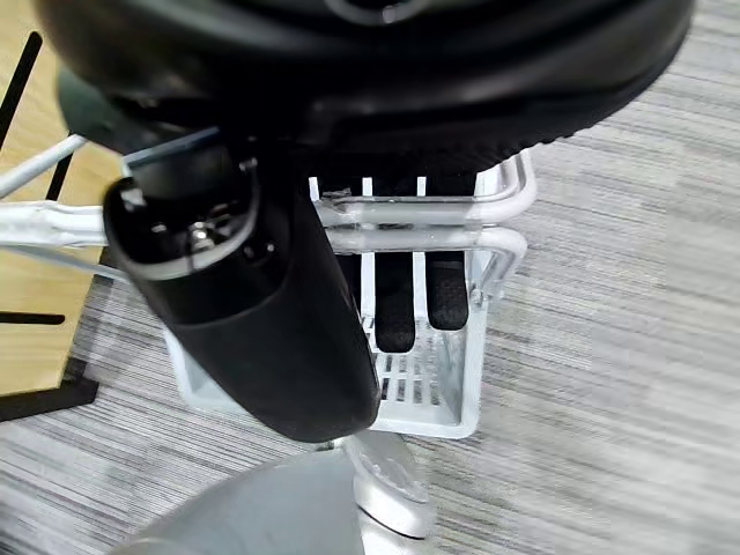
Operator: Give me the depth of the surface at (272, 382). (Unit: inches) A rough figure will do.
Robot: 2
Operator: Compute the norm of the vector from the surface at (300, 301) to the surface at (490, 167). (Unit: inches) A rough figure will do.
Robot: 2
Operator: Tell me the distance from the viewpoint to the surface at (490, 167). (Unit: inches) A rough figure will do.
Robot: 3
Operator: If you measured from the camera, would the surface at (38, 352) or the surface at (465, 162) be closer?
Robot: surface at (465, 162)
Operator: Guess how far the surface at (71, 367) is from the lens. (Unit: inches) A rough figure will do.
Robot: 26
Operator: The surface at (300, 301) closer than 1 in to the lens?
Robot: no
